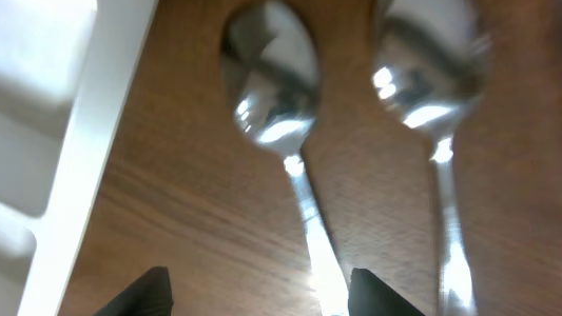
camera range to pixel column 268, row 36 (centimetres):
15
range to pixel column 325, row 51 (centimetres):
16
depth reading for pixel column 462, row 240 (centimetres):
18
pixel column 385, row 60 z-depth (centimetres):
16
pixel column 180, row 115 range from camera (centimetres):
17
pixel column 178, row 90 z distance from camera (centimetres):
17
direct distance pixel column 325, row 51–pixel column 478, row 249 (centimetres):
12
